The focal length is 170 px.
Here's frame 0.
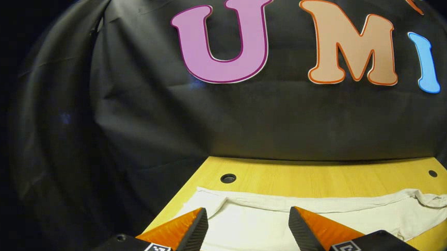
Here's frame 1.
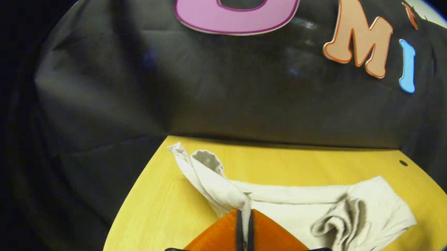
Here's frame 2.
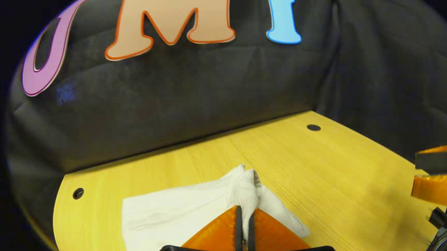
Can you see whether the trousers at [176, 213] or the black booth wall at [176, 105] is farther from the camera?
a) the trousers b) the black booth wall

b

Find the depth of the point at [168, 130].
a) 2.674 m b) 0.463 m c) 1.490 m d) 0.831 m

b

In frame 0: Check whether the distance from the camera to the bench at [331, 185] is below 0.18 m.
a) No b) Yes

a

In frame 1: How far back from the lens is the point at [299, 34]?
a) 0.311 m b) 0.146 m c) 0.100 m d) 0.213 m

a

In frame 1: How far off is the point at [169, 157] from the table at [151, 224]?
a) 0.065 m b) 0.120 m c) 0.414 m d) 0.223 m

d

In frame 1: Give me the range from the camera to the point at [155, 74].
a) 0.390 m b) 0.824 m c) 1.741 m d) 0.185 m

a

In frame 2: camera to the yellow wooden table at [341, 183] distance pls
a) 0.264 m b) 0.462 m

a

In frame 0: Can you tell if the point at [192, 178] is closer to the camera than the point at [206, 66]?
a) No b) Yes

a

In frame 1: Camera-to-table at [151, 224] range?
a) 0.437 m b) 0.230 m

b

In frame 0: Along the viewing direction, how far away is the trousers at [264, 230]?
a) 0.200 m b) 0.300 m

b

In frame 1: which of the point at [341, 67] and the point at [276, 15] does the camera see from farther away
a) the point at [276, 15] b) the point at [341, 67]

b

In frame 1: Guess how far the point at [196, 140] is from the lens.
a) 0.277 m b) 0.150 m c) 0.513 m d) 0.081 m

c

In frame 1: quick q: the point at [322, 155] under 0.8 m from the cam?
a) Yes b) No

a

